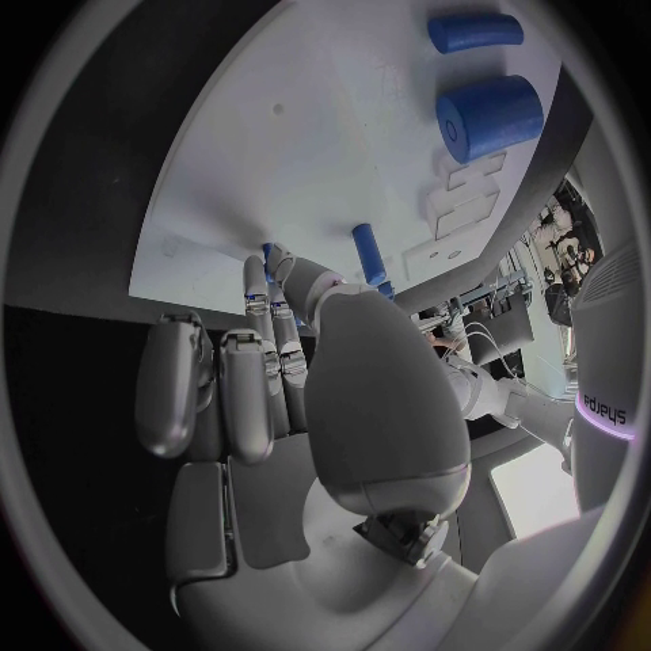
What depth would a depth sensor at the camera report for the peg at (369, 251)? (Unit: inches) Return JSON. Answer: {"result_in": 5.1}
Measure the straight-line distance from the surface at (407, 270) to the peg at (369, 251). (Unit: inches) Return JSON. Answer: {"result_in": 6.3}
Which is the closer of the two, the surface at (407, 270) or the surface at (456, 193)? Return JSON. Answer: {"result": "surface at (456, 193)"}
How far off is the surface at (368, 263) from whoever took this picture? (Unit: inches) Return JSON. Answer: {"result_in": 5.1}
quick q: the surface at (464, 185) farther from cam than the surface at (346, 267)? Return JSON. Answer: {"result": false}
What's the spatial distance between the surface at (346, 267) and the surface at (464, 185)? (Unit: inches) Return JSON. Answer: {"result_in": 5.6}
